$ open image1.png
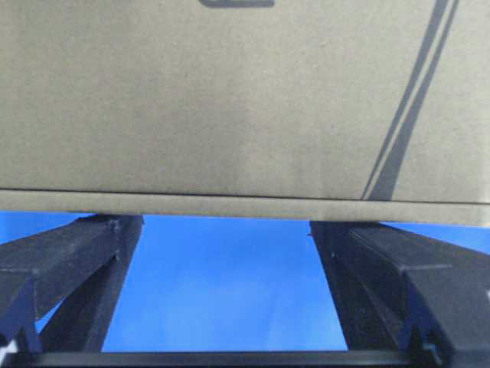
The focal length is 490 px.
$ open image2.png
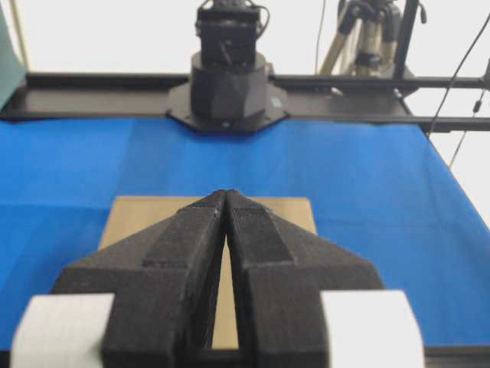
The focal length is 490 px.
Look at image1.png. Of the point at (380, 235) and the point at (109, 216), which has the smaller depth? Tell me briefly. The point at (380, 235).
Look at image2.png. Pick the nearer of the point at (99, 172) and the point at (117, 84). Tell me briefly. I'd say the point at (99, 172).
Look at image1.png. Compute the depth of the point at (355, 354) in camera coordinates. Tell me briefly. 87 millimeters.
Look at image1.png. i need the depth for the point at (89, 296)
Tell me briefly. About 133 millimeters.
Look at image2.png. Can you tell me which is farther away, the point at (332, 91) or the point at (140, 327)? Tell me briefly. It's the point at (332, 91).
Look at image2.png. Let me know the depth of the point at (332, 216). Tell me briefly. Looks like 561 millimeters.
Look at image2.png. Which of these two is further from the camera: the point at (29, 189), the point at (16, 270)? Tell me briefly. I'd go with the point at (29, 189).
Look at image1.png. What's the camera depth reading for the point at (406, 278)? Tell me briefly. I'd say 91 millimeters.
